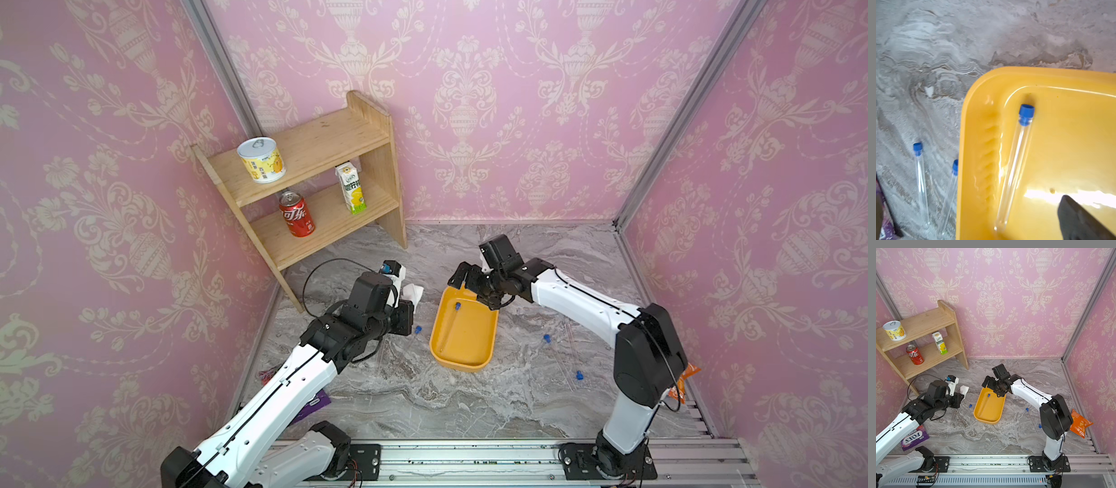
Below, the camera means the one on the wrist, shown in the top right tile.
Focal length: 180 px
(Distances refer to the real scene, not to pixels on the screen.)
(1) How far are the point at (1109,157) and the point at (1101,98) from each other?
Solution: 5.0 centimeters
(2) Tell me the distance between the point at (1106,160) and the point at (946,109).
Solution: 20.3 centimeters
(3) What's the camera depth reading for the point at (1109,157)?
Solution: 18.1 centimeters
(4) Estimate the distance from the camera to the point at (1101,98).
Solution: 17.3 centimeters
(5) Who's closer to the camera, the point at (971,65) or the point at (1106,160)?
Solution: The point at (1106,160)
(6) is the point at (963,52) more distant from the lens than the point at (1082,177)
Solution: Yes
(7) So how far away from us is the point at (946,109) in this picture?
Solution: 27.1 centimeters
